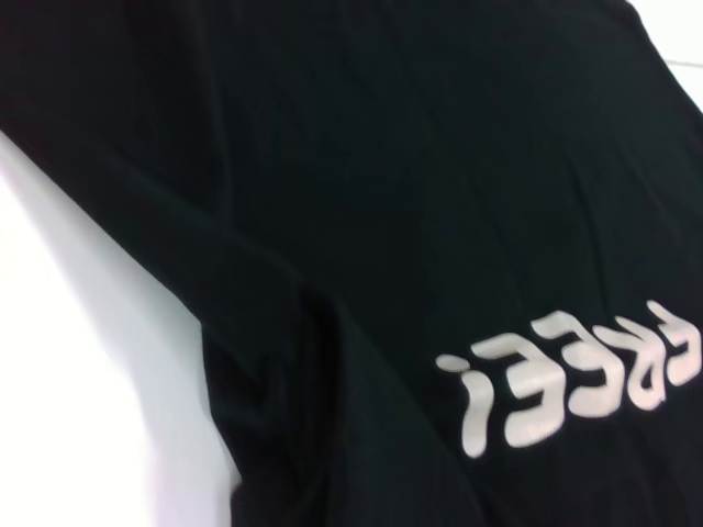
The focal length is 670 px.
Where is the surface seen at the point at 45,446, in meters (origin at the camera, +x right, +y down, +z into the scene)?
(-0.088, 0.053, 0.199)

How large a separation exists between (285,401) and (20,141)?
5.35 inches

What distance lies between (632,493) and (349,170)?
192 mm

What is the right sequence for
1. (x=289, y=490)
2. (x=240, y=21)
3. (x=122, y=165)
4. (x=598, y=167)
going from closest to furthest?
1. (x=289, y=490)
2. (x=122, y=165)
3. (x=240, y=21)
4. (x=598, y=167)

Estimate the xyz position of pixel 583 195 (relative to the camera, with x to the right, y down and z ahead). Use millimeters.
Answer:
(140, -42, 393)

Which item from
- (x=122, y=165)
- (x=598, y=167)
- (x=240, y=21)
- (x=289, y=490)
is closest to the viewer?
(x=289, y=490)

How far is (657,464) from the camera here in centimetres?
31.1

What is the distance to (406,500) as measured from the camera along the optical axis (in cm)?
23.3

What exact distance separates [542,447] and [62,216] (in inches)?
8.30

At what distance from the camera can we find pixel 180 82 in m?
0.296

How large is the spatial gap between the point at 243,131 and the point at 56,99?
0.076 meters

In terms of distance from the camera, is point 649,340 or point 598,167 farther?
point 598,167

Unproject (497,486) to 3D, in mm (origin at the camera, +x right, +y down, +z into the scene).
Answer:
(60, 86, 264)

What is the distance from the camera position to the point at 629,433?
0.312 m

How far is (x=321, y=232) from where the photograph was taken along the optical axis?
290mm

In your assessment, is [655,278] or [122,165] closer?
[122,165]

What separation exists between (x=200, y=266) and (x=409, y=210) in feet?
0.373

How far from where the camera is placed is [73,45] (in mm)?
280

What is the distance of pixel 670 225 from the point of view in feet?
1.368

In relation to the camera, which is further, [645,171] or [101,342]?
[645,171]

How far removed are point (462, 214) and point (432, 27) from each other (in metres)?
0.140

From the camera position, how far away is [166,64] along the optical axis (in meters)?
0.298

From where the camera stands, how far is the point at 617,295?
0.359m
